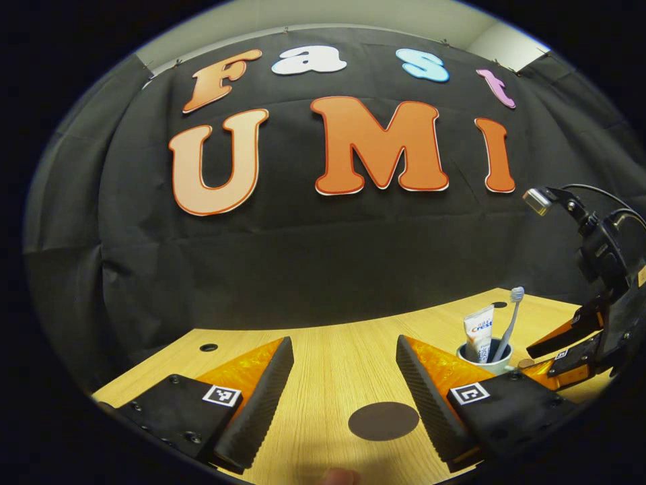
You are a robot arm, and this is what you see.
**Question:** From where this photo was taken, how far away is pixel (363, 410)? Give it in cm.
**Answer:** 23.6 centimeters or so.

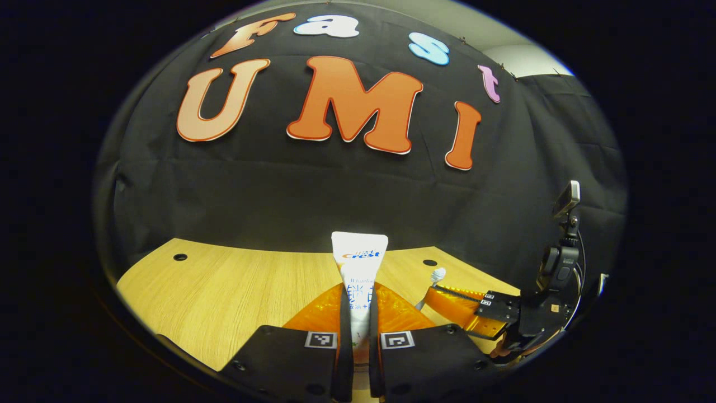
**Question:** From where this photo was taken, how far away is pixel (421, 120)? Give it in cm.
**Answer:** 50.0 centimeters or so.

